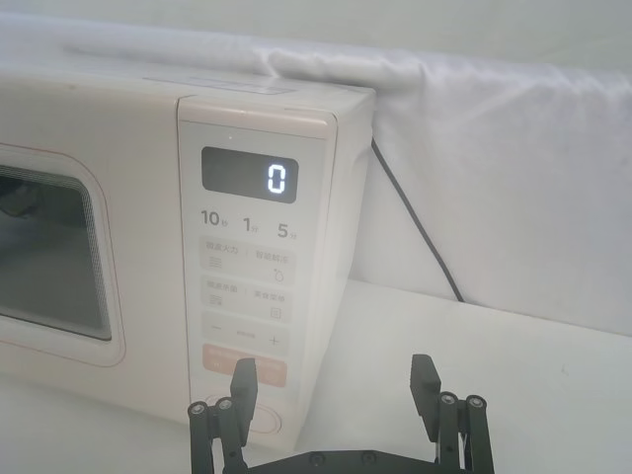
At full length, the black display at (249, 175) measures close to 0.053 m.
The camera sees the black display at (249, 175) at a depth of 0.203 m.
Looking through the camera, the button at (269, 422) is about 0.274 m away.
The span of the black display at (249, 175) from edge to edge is 0.023 m.
